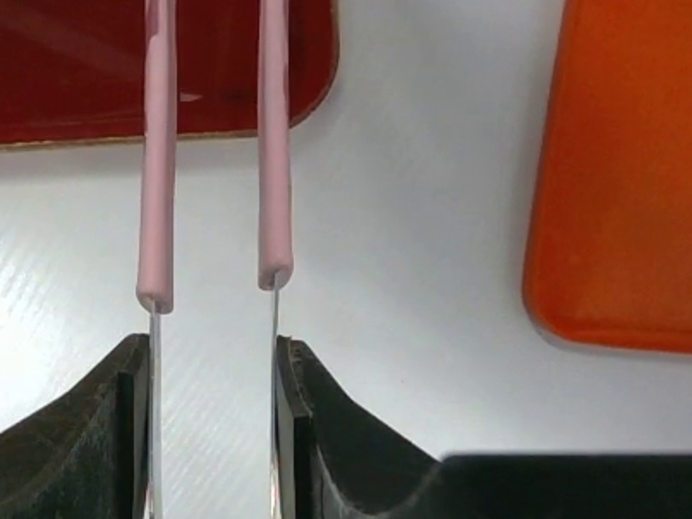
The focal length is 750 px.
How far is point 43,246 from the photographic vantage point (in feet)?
0.888

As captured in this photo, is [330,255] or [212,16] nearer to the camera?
[212,16]

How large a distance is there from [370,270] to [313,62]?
84mm

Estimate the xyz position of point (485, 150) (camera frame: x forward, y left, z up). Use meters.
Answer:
(0.302, -0.053, 0.043)

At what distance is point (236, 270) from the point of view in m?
0.288

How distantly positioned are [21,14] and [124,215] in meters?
0.081

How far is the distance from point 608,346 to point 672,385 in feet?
0.121

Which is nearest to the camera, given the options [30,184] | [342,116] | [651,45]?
[30,184]

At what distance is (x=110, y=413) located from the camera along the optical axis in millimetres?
99

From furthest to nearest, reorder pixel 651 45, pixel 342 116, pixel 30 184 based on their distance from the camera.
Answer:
pixel 651 45 > pixel 342 116 > pixel 30 184

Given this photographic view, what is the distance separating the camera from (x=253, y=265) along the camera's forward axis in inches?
11.40

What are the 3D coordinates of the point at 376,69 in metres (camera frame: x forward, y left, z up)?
(0.288, -0.011, 0.072)

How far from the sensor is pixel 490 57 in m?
0.297

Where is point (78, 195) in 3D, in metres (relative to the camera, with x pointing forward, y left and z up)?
(0.271, 0.101, 0.024)

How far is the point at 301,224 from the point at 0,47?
12.9 cm

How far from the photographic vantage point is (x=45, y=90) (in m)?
0.259

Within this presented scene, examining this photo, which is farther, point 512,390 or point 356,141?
point 512,390

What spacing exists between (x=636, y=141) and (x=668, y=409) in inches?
4.59

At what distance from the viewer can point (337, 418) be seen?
9.8 cm

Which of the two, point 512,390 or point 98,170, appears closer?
point 98,170

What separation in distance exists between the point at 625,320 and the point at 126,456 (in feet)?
0.864

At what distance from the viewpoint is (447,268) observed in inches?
12.09

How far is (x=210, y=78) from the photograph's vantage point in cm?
27.2
